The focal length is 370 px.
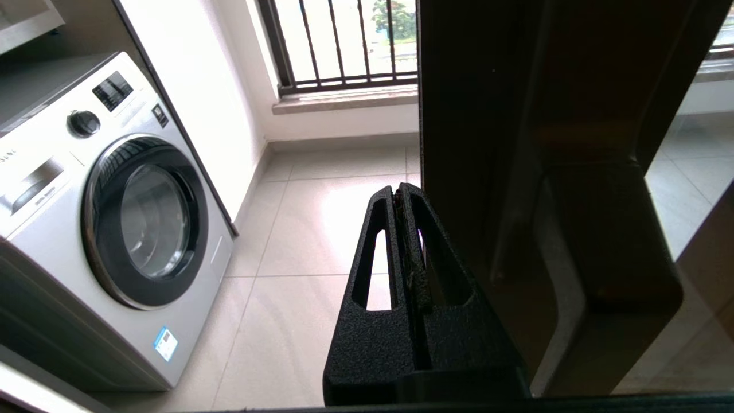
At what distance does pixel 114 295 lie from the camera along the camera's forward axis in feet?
3.019

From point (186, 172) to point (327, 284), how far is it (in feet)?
2.079

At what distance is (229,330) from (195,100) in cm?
87.9

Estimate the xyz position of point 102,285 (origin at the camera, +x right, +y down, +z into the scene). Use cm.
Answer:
(-64.9, 18.5, 89.3)

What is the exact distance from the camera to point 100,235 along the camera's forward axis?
878 mm

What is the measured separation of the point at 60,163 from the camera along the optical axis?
0.785 metres

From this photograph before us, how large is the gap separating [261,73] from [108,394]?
57.51 inches

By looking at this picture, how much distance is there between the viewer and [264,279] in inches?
57.45

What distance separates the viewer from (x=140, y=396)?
1.191m

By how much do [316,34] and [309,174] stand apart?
729 mm

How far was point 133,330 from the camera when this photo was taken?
0.990 metres

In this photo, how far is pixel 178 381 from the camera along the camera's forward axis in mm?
1222

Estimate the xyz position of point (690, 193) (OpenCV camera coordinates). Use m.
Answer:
(1.349, -0.069, 1.549)

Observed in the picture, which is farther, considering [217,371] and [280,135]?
[280,135]

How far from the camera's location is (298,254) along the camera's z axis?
4.994 ft

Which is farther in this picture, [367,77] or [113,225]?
[367,77]

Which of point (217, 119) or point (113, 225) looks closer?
point (113, 225)

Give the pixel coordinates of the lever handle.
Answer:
[565,276]
